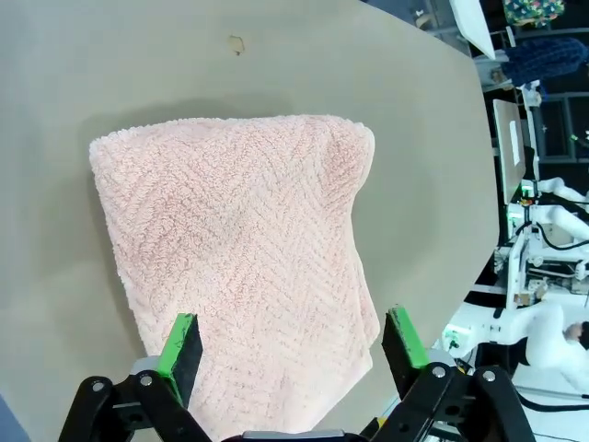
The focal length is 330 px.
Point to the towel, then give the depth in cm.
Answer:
(240, 259), 20.5 cm

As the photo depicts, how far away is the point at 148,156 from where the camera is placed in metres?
0.17

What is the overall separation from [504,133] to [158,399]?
2109 millimetres

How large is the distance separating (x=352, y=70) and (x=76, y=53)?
308 mm

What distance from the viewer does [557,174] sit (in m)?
3.34

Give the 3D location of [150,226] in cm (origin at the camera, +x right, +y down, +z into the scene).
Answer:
(-7.9, 0.0, 17.4)

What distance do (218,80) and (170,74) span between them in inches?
1.68

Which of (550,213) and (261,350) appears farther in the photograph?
(550,213)

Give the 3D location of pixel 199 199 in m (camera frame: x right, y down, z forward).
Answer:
(-0.052, -0.015, 0.179)

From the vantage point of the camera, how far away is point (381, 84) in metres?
0.42

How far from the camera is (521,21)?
1.93m

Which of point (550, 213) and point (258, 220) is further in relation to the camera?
point (550, 213)

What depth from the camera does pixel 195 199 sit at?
0.18 meters

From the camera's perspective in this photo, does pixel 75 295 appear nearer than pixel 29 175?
No

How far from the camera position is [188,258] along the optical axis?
0.597 feet

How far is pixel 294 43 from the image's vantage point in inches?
12.06

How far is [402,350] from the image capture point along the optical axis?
0.363ft

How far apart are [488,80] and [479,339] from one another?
1587 mm
